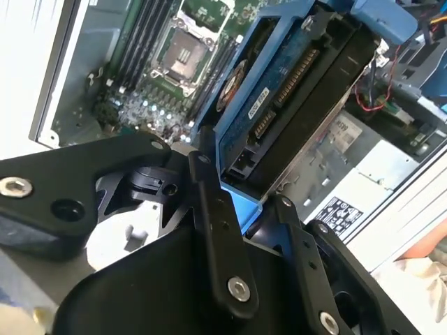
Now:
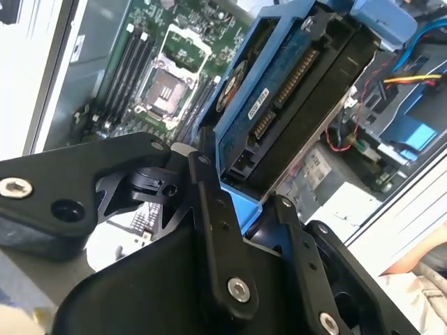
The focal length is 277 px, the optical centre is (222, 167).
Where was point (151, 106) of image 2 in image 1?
[168, 70]
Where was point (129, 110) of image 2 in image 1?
[145, 75]
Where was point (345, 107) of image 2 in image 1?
[376, 66]
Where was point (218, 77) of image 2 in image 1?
[240, 37]
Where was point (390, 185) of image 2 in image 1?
[425, 146]
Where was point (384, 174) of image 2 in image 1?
[419, 135]
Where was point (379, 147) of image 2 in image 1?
[419, 100]
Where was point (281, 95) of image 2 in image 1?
moved
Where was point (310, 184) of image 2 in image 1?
[338, 149]
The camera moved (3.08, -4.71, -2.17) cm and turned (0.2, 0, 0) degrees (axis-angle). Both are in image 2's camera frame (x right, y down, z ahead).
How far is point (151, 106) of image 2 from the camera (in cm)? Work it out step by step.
Same point in image 1: (168, 70)
Lens distortion: small
Without the rotation = (168, 70) rotated by (-0.2, 0, 0) degrees = (168, 71)
Shift in y = 71 − 106 = -35 px
Pixels from centre = 71 − 167 = -96 px
Depth = (focal length × move down − pixels from centre × move ahead) ÷ shift = (277 × (-4.71) − (-96) × (-2.17)) ÷ (-35) = (-1304.67 − 208.32) ÷ (-35) = -1512.99 ÷ (-35) = 43.2 cm
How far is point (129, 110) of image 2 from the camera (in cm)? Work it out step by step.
Same point in image 1: (145, 75)
Lens distortion: small
Without the rotation = (145, 75) rotated by (-0.2, 0, 0) degrees = (145, 76)
Shift in y = 76 − 110 = -34 px
Pixels from centre = 76 − 167 = -91 px
Depth = (focal length × move down − pixels from centre × move ahead) ÷ shift = (277 × (-4.71) − (-91) × (-2.17)) ÷ (-34) = (-1304.67 − 197.47) ÷ (-34) = -1502.14 ÷ (-34) = 44.2 cm
